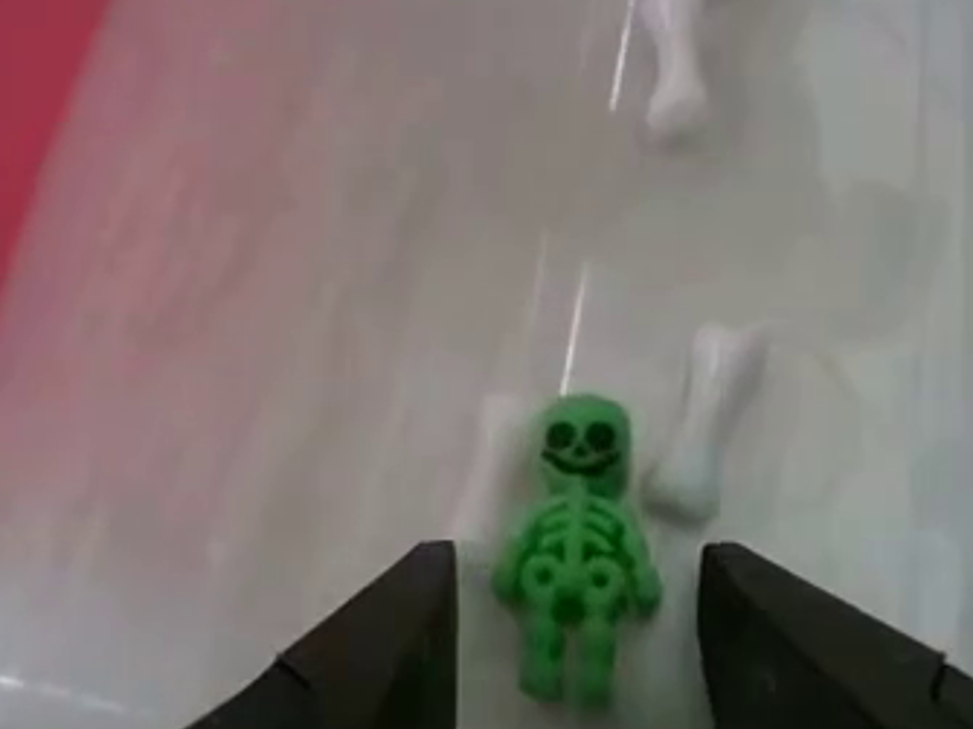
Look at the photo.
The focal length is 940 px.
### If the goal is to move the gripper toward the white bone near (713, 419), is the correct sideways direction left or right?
right

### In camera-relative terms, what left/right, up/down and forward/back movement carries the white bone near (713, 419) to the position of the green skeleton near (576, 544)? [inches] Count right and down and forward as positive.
[-0.7, +0.5, -0.5]

